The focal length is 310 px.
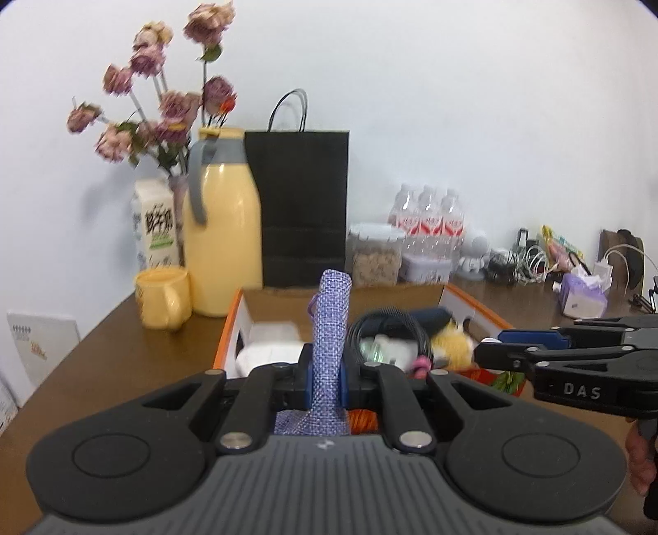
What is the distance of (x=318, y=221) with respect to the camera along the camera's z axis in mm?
619

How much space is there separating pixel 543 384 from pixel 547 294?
69.0 centimetres

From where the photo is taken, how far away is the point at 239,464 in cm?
5.1

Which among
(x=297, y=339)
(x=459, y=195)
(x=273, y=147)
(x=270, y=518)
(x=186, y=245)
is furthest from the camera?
(x=459, y=195)

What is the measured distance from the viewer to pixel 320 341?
126 millimetres

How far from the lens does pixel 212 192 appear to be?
0.443 metres

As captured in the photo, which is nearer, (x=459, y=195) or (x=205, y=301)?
(x=205, y=301)

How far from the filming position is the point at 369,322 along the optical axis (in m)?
0.327

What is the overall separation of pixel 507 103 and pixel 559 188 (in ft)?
1.096

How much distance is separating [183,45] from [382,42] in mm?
506

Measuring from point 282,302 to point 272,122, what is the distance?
44.2cm

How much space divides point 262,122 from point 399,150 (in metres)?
0.337

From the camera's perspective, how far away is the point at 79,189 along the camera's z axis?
619mm

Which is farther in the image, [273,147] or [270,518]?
[273,147]

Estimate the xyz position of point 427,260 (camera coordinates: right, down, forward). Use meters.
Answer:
(0.224, -0.032, 0.665)

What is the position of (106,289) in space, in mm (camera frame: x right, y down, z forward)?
(-628, 40, 710)

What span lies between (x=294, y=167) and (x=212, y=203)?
212 millimetres

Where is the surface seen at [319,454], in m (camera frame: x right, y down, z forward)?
(-0.002, 0.037, 0.055)

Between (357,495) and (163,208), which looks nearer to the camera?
(357,495)

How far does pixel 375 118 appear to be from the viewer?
67.1cm

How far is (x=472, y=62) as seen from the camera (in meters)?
0.634

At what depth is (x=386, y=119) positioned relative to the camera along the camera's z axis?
674mm

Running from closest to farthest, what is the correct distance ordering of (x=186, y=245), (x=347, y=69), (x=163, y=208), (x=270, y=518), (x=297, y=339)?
(x=270, y=518)
(x=297, y=339)
(x=186, y=245)
(x=163, y=208)
(x=347, y=69)
